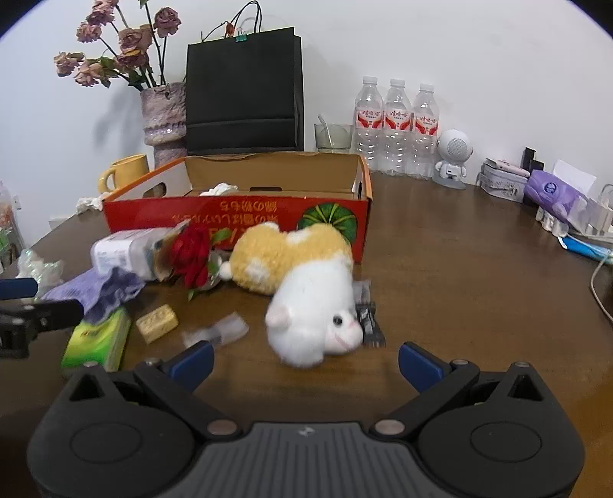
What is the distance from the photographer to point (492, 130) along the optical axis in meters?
0.530

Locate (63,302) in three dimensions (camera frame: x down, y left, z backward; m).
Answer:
(0.017, 0.161, -0.136)

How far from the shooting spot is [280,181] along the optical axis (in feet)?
1.594

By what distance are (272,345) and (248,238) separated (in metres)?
0.100

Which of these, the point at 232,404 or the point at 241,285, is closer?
the point at 232,404

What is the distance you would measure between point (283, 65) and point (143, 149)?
0.525 meters

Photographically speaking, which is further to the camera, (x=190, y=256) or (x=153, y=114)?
(x=153, y=114)

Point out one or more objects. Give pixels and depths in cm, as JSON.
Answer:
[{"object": "plush toy", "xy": [306, 290], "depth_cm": 18.6}]

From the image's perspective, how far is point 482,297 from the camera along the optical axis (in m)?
0.254

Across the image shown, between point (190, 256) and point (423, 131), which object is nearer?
point (190, 256)

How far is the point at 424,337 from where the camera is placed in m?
0.215

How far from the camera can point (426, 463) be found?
0.043 m

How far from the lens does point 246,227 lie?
28.9cm

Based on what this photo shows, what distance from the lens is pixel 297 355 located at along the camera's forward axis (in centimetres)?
17.6

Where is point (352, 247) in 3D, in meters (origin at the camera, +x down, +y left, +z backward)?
(-0.029, -0.046, -0.289)

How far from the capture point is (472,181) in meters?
0.618

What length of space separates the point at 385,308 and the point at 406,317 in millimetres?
20

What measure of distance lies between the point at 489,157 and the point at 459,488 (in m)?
0.771
